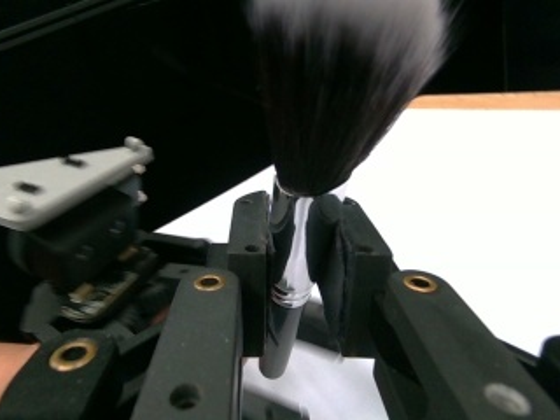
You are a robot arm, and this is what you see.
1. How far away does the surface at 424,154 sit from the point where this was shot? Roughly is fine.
42 cm
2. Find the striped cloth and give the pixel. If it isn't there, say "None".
None
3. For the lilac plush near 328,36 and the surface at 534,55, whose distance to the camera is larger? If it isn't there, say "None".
None
